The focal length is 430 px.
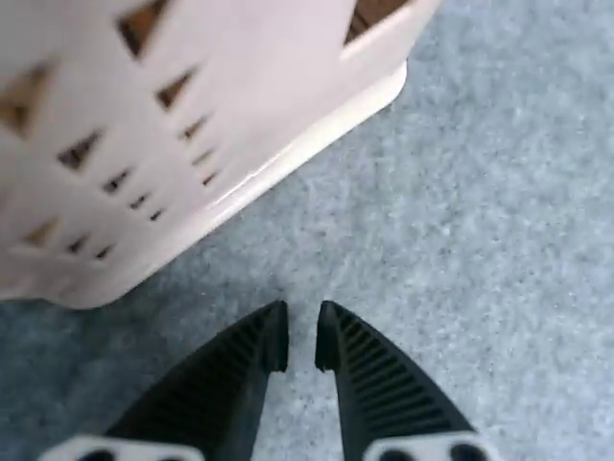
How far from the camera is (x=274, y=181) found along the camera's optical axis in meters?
0.138

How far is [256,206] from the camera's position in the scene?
0.137 metres

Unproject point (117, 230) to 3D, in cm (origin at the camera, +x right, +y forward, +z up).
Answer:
(-4.4, 9.6, 0.0)

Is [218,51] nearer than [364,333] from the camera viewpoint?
Yes

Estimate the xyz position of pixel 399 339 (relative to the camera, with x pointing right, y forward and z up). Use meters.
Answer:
(0.026, 0.138, -0.034)

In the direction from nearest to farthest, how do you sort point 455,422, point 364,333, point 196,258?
point 455,422
point 364,333
point 196,258

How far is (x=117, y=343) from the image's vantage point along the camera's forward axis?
0.127 m

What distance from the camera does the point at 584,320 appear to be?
14.7cm

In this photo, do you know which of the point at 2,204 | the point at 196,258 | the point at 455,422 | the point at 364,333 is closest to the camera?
the point at 2,204

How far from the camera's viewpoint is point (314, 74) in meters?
0.095

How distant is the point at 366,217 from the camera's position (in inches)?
5.57

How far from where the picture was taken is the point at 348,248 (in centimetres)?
14.0

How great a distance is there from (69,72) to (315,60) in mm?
52

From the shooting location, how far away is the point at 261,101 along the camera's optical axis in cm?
8.8

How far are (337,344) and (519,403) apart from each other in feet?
0.239

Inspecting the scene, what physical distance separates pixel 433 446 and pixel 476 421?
74 millimetres

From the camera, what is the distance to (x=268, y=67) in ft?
0.254

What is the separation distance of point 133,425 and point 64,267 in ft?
0.128

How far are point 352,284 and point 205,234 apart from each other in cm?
4.9

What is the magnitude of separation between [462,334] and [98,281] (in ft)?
0.367

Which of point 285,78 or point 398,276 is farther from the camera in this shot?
point 398,276

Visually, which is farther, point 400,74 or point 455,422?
point 400,74

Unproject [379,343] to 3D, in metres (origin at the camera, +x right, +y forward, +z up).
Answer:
(0.015, 0.107, -0.028)
